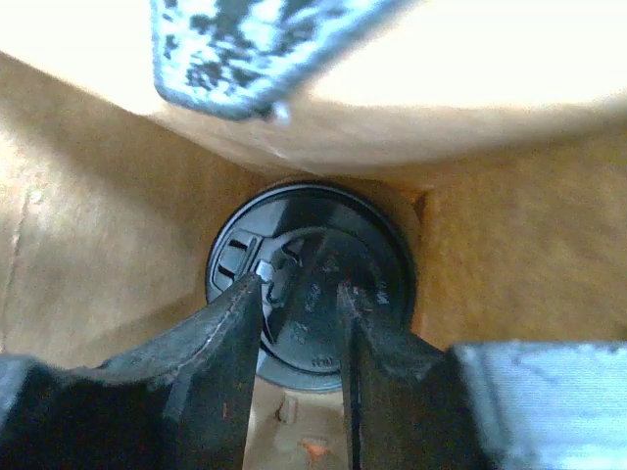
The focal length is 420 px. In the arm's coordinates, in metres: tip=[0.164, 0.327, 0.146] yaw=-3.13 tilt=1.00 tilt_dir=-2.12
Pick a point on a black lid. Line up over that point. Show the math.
Black lid: pixel (309, 235)
Where the gripper would land: (241, 268)
Gap right in the image ~ 0.022 m
Gap up in the image ~ 0.014 m
Image right, in the arm's axes = (cos(yaw), sin(yaw)) = (cos(-3.13), sin(-3.13)) = (-1.000, -0.012)
Image up, in the arm's axes = (-sin(yaw), cos(yaw)) = (0.012, -1.000)
Move = gap right * image right + gap up * image up = 0.022 * (-1.000, -0.012) + 0.014 * (0.012, -1.000) = (-0.022, -0.014) m
Goal = tip + move = (0.164, 0.327) + (-0.022, -0.014) = (0.142, 0.313) m
Length of the move = sqrt((-0.022)**2 + (-0.014)**2) = 0.026 m
Already lined up (within 0.02 m)? 0.026 >= 0.02, so no
